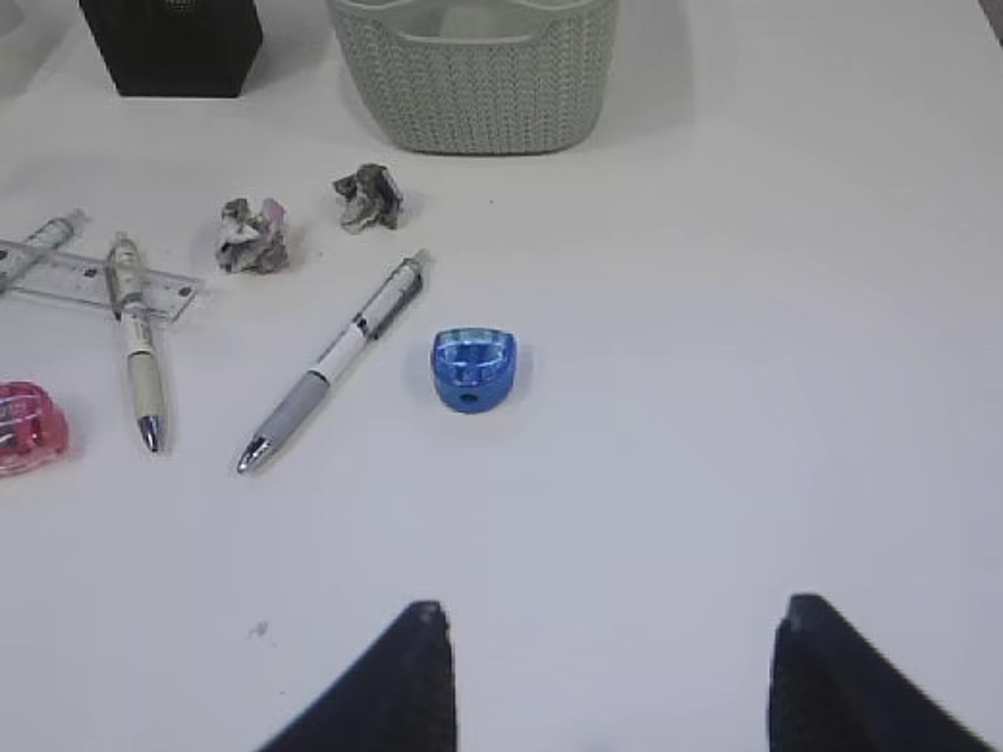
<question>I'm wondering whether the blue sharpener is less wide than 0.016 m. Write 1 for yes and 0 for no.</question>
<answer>0</answer>
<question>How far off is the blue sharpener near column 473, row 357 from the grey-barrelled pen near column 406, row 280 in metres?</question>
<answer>0.068 m</answer>
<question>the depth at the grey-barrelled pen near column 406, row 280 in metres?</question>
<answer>0.466 m</answer>
